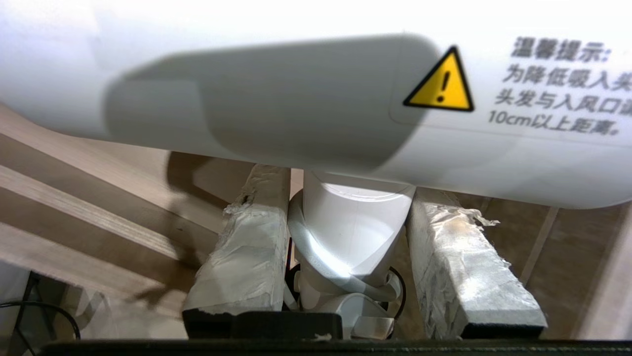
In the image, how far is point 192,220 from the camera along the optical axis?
408mm

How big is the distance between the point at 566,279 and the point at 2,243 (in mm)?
441

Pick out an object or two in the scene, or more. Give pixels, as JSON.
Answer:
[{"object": "handle", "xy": [353, 233]}]

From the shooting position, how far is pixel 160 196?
39.1 cm

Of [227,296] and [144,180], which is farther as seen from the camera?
[144,180]

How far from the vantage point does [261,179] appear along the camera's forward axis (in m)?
0.116

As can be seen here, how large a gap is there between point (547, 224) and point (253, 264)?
12.69 inches

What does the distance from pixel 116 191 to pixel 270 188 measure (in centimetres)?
33.1

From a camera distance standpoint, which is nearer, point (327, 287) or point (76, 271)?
point (327, 287)

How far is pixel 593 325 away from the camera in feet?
0.798

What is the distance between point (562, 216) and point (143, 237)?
0.404 metres

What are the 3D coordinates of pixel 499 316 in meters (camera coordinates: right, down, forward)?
(0.043, 0.032, 0.073)

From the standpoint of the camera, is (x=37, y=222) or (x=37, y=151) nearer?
(x=37, y=222)

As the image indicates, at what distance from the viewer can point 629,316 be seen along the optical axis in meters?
0.239

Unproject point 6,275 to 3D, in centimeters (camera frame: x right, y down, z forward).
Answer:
(-39.9, 12.7, 40.2)

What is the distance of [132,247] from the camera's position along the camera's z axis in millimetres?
290

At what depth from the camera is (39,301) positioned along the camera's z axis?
442 mm

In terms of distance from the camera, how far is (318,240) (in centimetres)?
11.6
